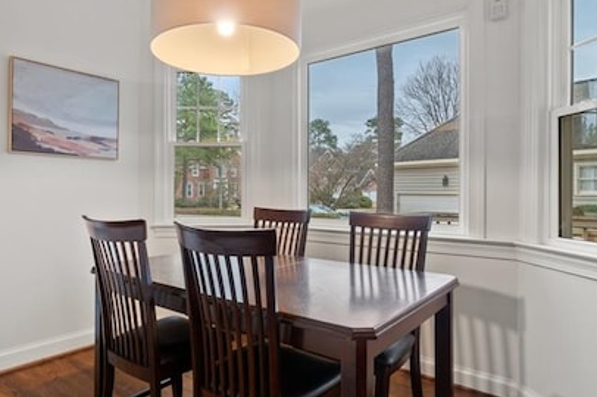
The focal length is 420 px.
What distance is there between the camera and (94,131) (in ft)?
9.76

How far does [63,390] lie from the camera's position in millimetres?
2322

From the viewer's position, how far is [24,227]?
259 cm

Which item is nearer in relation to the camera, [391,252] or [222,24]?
[222,24]

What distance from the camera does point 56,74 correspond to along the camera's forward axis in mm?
2729

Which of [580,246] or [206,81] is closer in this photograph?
[580,246]

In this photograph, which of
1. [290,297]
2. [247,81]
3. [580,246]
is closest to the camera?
[290,297]

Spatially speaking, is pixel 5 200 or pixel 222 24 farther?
pixel 5 200

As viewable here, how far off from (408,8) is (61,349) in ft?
10.8

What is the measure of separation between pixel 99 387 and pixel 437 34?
2.82 meters

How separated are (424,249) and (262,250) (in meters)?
1.19

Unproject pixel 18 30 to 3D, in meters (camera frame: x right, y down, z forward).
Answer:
(-1.85, -1.11, 2.52)

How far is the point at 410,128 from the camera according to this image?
9.67 feet

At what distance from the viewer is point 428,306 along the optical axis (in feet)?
5.75

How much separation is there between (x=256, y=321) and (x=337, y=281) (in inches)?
24.7

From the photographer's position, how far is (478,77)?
2.61 meters

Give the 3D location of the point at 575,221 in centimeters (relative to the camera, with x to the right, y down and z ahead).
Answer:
(133, 11, 228)

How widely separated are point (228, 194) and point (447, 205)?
64.3 inches

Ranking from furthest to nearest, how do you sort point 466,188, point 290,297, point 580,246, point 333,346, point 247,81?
point 247,81
point 466,188
point 580,246
point 290,297
point 333,346

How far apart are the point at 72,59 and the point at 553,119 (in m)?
3.02

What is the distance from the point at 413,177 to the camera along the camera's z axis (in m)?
2.94

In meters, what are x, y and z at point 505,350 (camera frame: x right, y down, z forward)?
(1.11, 0.83, 2.54)

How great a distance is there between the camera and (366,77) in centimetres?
311
